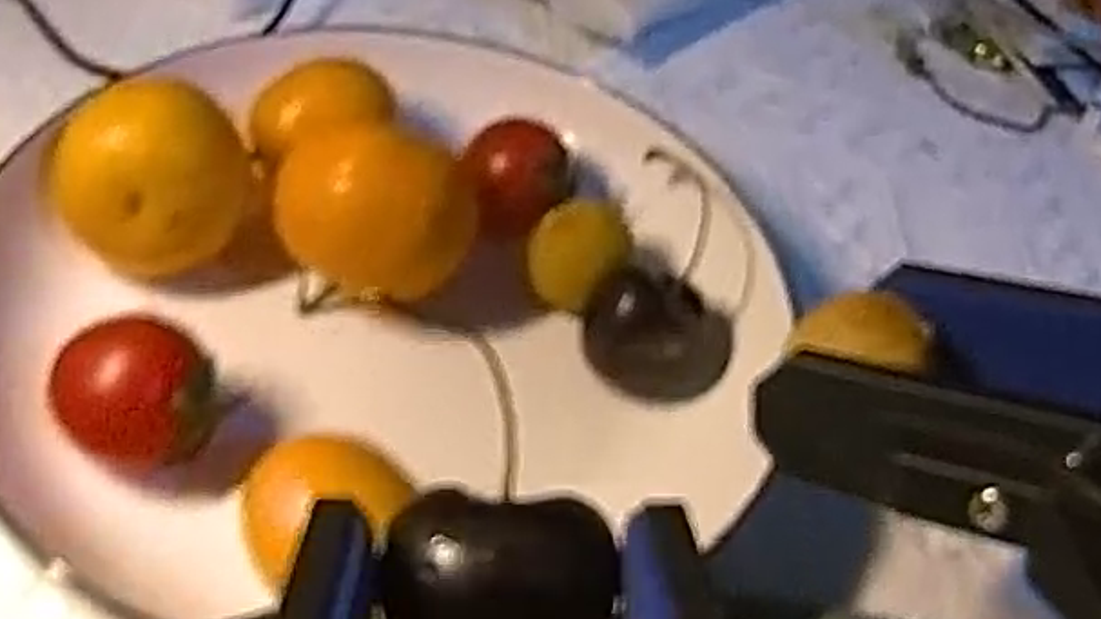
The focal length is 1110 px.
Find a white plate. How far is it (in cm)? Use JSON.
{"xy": [149, 543], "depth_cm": 19.3}
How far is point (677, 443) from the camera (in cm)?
22.5
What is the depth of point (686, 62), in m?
0.346
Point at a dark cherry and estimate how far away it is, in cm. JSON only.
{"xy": [501, 592], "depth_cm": 11.5}
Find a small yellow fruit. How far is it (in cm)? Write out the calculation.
Pixel: (583, 247)
Edges: (535, 295), (613, 206)
Size in pixels = sqrt((613 - 535)**2 + (295 - 206)**2) = 118 px
Actual size ~ 2.6 cm
Distance from the camera = focal length * actual size / size in pixels = 1110 * 2.6 / 118 = 24.5 cm
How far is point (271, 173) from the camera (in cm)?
25.6
